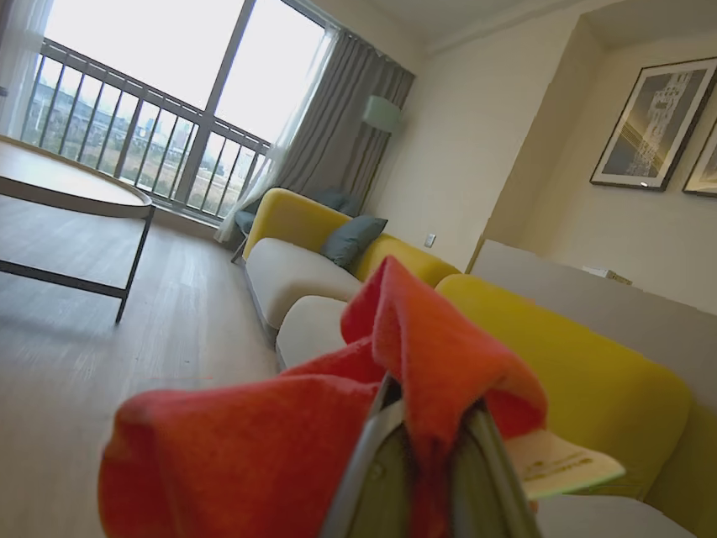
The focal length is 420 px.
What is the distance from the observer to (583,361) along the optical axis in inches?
40.99

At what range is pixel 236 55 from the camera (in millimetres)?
3450

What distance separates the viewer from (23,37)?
2.892 m

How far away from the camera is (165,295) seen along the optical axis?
81.92 inches

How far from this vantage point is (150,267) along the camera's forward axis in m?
2.361

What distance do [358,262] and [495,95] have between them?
1.365 meters

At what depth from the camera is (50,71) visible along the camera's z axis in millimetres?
3126

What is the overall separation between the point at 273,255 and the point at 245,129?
176.4 cm

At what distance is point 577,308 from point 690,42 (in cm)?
147.2

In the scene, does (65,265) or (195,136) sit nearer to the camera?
(65,265)

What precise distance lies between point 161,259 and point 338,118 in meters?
1.848

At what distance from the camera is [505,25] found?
2625mm

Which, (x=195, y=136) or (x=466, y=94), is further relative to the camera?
(x=195, y=136)

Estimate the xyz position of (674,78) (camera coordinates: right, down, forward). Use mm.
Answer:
(1480, -906, 1748)

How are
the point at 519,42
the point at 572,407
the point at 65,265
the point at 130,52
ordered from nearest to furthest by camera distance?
the point at 572,407 < the point at 65,265 < the point at 519,42 < the point at 130,52

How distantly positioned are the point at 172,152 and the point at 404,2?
2119 mm

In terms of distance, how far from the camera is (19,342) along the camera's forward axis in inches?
51.98

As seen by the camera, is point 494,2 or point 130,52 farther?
point 130,52

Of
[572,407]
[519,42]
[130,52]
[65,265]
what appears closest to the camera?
[572,407]

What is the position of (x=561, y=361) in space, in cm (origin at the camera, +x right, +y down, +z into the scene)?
(56.7, 26.1, 109.7)

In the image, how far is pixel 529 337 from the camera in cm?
122.7

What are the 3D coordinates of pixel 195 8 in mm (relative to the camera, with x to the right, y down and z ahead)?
(-1184, -1912, 3267)

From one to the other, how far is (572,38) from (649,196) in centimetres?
102.4
